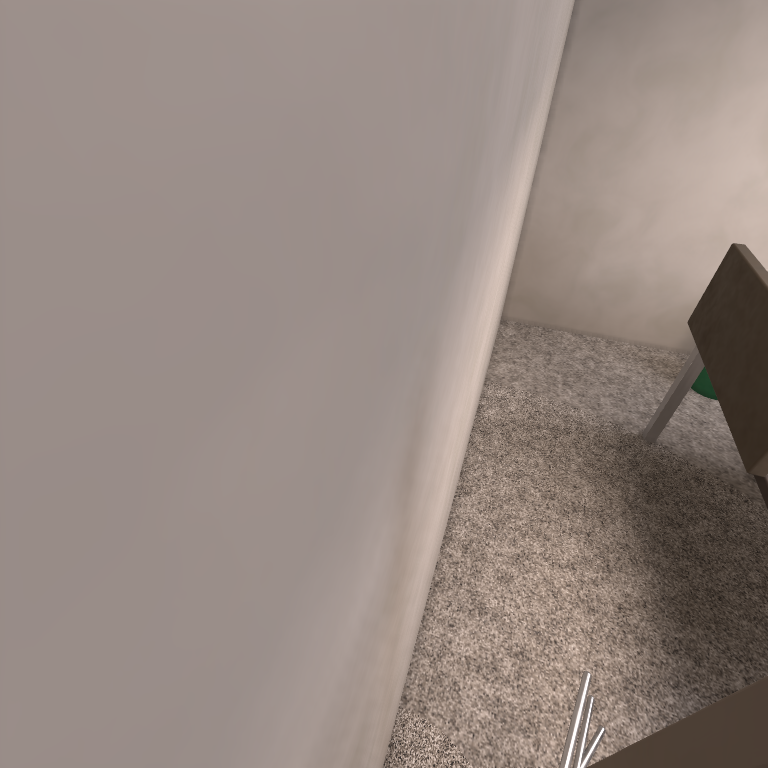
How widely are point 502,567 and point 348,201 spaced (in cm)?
227.2

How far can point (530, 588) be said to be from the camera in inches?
79.01

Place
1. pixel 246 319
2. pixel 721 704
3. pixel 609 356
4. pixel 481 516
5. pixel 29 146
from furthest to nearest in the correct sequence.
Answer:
pixel 609 356 > pixel 481 516 > pixel 721 704 > pixel 246 319 > pixel 29 146

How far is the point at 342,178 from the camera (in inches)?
4.49

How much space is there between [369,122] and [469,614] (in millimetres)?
2157

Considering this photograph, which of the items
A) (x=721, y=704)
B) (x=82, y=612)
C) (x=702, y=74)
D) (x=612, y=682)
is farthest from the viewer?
(x=702, y=74)

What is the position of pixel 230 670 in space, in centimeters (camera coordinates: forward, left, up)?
(11.8, 4.4, -8.2)

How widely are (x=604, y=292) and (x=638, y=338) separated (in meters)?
0.54

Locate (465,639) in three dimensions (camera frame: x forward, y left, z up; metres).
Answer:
(1.832, -0.359, -1.126)

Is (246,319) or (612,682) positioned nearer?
(246,319)

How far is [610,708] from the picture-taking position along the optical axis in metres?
1.65

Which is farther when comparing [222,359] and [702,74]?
[702,74]

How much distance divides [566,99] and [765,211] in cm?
153.2

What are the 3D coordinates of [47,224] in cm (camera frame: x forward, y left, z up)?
(4.7, 3.8, 1.8)

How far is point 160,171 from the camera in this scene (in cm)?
5.9

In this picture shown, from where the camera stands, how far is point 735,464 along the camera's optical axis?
262.2cm

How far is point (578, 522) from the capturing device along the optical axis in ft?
7.50

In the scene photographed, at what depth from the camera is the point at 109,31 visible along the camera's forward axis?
48mm

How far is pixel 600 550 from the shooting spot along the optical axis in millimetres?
2163

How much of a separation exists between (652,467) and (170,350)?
3092mm

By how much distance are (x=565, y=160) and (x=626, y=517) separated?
2.45 metres

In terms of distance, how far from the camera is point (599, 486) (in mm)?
2473

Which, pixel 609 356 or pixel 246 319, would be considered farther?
pixel 609 356
